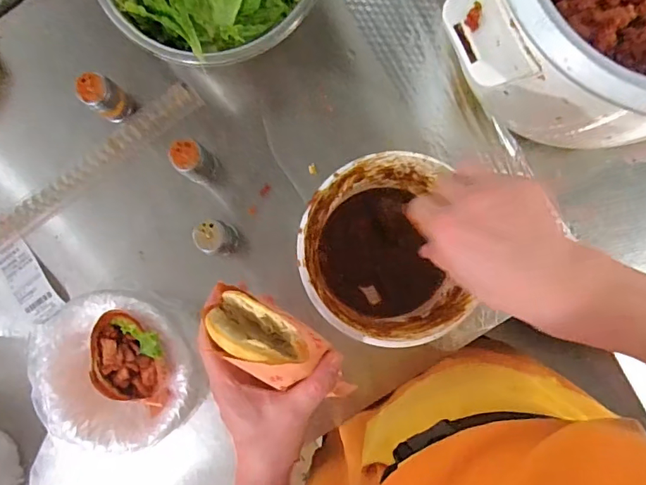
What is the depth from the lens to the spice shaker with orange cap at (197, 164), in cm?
57.7
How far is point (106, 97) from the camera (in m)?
0.57
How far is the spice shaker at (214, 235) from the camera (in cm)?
58.1
